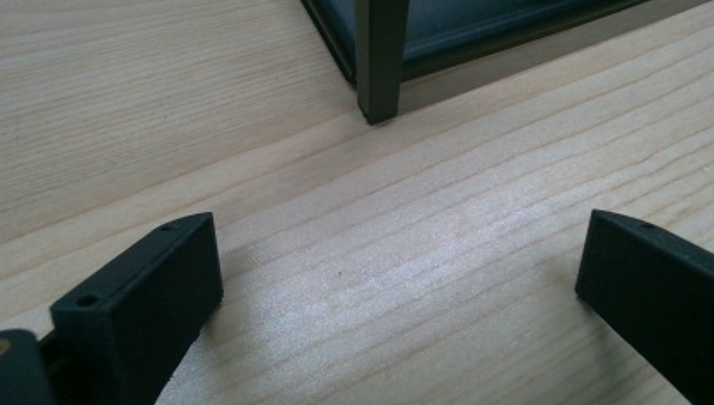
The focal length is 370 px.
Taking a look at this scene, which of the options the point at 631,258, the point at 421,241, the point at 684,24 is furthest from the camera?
the point at 684,24

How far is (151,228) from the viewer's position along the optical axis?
0.088m

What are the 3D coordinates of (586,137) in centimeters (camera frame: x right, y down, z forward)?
(6.2, -1.8, 9.9)

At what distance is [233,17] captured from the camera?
120mm

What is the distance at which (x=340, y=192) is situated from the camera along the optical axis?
0.303 ft

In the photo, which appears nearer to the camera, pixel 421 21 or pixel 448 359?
pixel 448 359

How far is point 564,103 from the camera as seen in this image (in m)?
0.105

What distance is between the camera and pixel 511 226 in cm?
8.8

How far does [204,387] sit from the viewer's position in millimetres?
73

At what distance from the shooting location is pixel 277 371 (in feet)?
0.244

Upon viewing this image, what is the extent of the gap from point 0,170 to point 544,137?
14.2cm

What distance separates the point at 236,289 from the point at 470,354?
52 mm

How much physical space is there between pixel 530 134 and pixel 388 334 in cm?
6.5

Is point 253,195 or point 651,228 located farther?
point 253,195

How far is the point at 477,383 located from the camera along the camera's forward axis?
2.88 inches

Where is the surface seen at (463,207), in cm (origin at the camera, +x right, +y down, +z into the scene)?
(2.6, 0.1, 9.0)

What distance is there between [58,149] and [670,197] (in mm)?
158

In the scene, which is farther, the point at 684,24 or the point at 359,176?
the point at 684,24

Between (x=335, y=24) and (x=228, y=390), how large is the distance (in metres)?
0.095

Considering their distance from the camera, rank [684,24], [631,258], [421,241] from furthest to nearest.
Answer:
1. [684,24]
2. [421,241]
3. [631,258]

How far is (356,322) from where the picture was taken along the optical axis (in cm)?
7.9

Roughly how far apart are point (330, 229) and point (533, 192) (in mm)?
51

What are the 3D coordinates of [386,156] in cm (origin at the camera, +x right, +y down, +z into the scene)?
(0.8, -1.2, 9.7)
